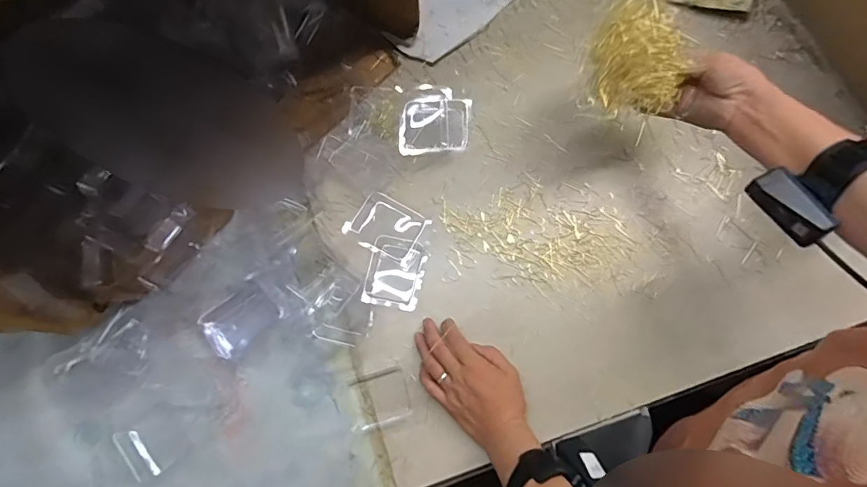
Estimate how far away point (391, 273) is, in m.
0.558
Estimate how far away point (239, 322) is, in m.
0.537
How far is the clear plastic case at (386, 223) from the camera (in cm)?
57.5
